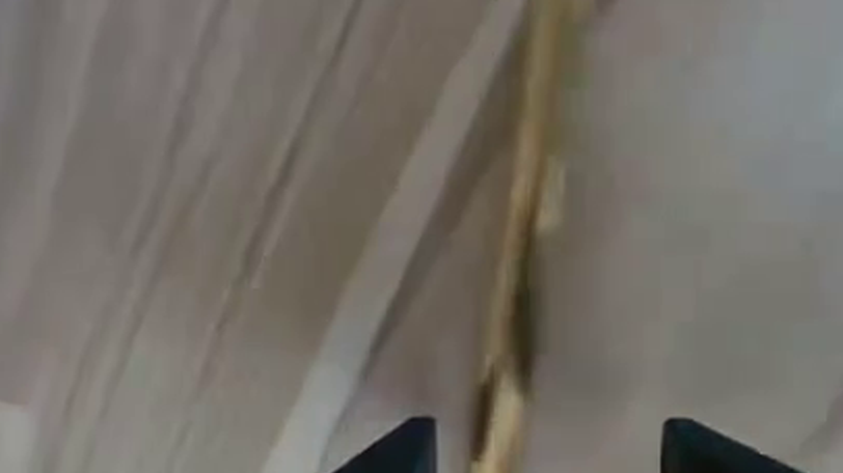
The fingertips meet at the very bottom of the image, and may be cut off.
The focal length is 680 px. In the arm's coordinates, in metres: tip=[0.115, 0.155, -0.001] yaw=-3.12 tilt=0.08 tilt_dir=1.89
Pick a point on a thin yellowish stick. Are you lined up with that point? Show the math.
Thin yellowish stick: at (515, 351)
Where the gripper would land: (559, 443)
Offset right in the image ≈ -0.008 m
Offset up in the image ≈ 0.018 m
Image right, in the arm's axes = (cos(yaw), sin(yaw)) = (cos(-3.12), sin(-3.12)) = (-1.000, -0.022)
Image up, in the arm's axes = (-sin(yaw), cos(yaw)) = (0.022, -1.000)
Move = offset right × image right + offset up × image up = -0.008 × (-1.000, -0.022) + 0.018 × (0.022, -1.000) = (0.008, -0.018) m
Goal = tip + move = (0.115, 0.155) + (0.008, -0.018) = (0.123, 0.137) m
Length of the move = √(0.008² + (-0.018)²) = 0.01970 m
Lined up (within 0.02 m)? 0.01970 < 0.02, so yes
